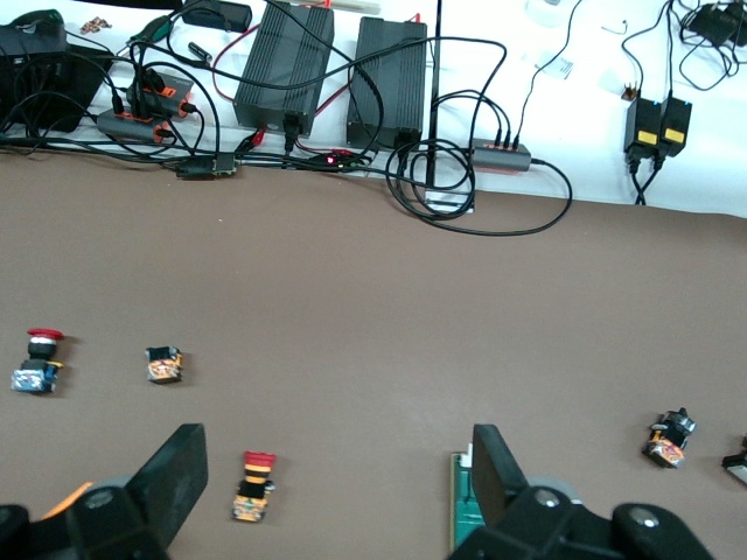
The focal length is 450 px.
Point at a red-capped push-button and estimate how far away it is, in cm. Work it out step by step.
Pixel: (255, 485)
Opposite edges: (241, 484), (270, 491)
Apparent size = sqrt((270 - 241)^2 + (491 - 484)^2) = 30 px
Real size: about 3.5 cm
Distance = focal length * real size / apparent size = 450 * 3.5 / 30 = 52.5 cm
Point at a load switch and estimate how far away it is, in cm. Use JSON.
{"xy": [463, 503], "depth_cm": 52.3}
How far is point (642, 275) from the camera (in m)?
0.689
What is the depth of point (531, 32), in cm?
89.0
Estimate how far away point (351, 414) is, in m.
0.585
